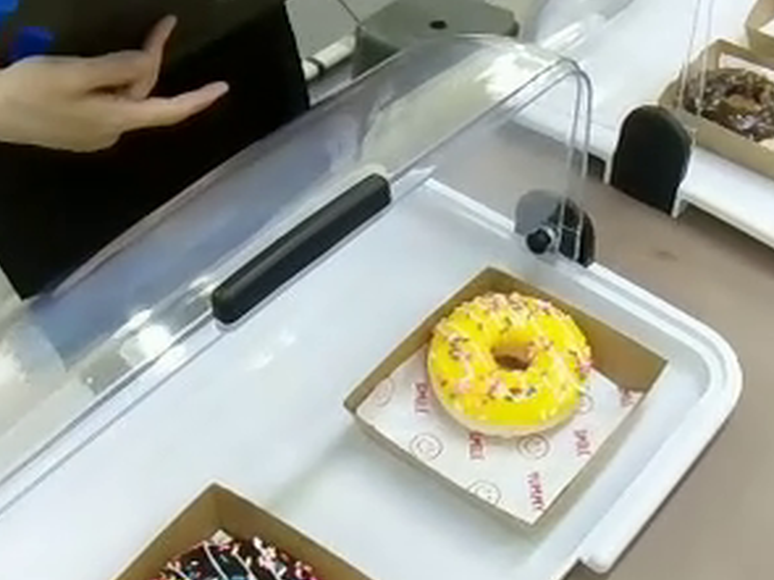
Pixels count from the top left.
Measured across, the yellow donut at (507, 352) comes to 9.3 cm.
The scene depth at the yellow donut at (507, 352) is 55.3 cm.
